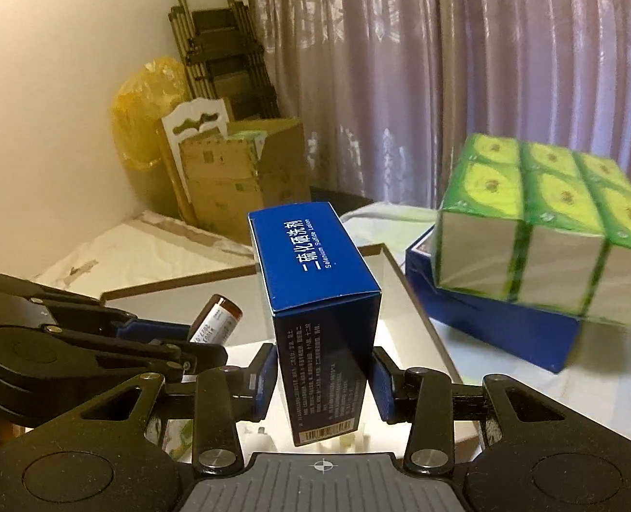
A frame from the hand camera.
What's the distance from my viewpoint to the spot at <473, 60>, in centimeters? 110.0
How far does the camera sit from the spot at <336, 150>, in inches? 69.7
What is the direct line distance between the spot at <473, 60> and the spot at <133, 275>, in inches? 57.0
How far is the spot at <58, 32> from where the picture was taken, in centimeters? 97.3
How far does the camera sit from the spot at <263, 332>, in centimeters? 44.5
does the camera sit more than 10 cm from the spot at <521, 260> yes
